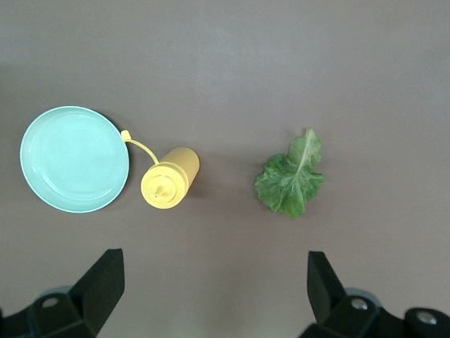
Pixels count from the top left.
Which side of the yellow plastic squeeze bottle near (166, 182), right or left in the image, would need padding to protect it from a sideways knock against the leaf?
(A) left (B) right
B
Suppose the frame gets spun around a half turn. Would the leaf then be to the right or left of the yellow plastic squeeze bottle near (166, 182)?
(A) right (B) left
B
